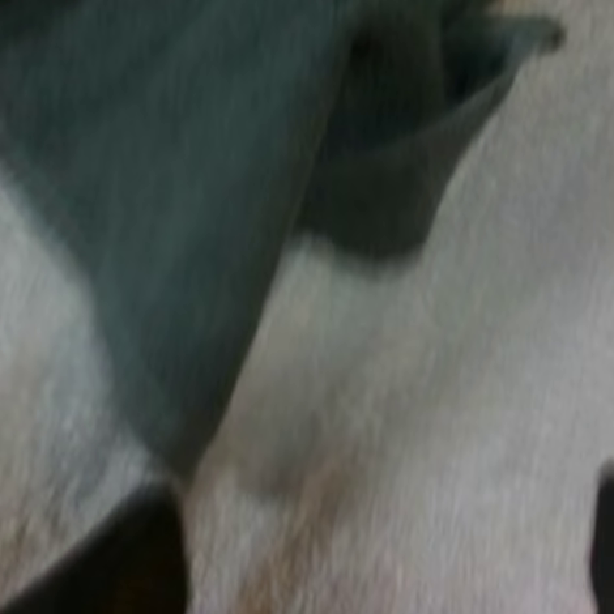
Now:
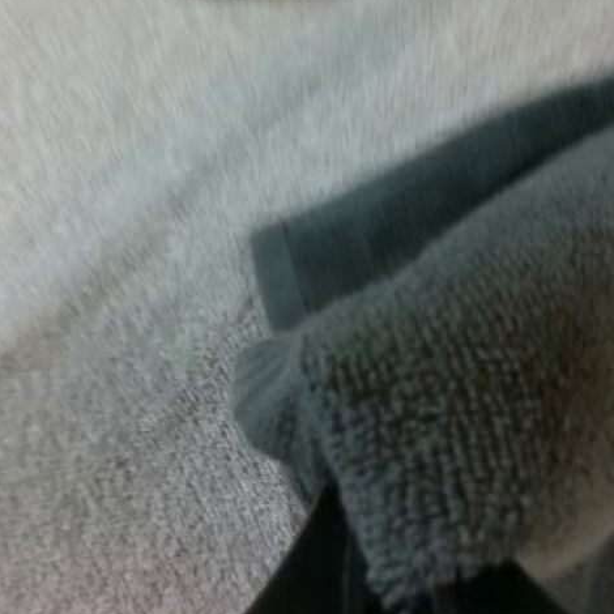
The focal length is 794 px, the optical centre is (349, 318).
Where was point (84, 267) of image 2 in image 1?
out of view
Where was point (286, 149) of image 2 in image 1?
out of view
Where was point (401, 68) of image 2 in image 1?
out of view
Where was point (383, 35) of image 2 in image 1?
out of view
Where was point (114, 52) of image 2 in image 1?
out of view
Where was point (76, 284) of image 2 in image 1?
out of view
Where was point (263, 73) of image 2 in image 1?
out of view
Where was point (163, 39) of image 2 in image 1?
out of view
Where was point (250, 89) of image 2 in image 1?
out of view
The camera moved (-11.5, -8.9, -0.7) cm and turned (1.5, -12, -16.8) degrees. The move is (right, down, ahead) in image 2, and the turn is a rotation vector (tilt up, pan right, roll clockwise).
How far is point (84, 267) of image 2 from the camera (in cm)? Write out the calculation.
Match in image 1: out of view, so can't triangulate
Depth by eye ~ 29.8 cm
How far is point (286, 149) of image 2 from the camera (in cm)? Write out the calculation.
Match in image 1: out of view, so can't triangulate
Depth by eye ~ 31.3 cm
